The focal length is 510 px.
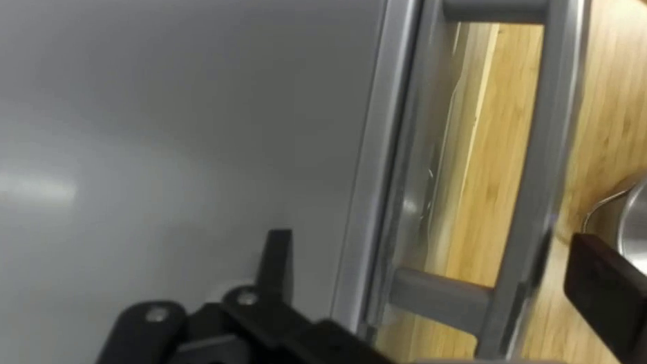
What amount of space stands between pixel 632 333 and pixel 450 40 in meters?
0.117

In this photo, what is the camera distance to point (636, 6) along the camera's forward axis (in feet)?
1.254

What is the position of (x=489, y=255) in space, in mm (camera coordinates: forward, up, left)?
(399, -58, -133)

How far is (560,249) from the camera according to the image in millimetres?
389

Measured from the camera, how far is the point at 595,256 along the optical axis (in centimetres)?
14.1

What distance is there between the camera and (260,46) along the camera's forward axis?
0.593 feet

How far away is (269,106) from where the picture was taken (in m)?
0.180

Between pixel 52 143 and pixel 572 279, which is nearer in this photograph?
pixel 572 279

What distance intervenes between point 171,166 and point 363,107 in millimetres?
75

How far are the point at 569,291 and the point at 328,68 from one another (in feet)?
0.351

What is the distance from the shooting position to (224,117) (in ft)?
0.605

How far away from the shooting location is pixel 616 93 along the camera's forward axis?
0.384 m

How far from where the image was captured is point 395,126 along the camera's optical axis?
0.171 metres

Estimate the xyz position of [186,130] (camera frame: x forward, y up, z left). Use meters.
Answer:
(0.188, 0.019, 0.050)

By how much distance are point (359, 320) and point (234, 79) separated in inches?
3.77

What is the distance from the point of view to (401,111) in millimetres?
173

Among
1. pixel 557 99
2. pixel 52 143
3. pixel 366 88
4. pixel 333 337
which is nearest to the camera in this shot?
pixel 333 337

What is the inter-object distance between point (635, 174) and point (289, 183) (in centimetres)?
31.5

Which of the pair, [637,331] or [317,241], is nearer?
[637,331]

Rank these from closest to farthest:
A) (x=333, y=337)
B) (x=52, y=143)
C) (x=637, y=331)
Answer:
(x=333, y=337), (x=637, y=331), (x=52, y=143)

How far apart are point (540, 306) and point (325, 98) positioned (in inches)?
11.86

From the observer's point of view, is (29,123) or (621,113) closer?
(29,123)

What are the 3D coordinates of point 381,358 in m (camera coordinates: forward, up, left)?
(0.088, -0.031, -0.010)
